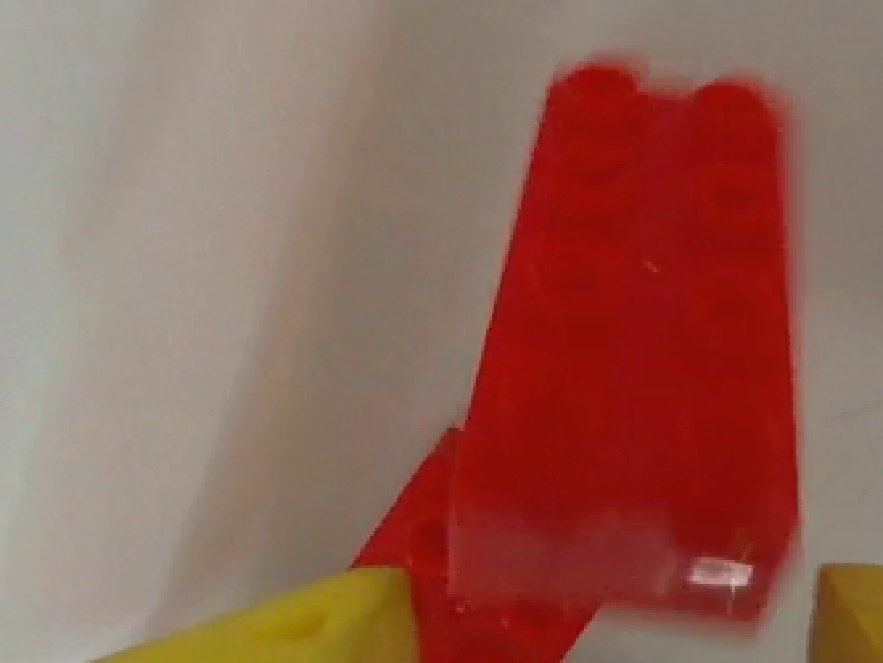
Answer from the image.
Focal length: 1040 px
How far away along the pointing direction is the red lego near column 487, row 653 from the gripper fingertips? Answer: Around 3 cm to go.
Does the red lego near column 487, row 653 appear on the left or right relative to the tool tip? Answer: Left, judging by the image.
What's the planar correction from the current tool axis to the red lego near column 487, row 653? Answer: Shift 2 cm left and 4 cm down.
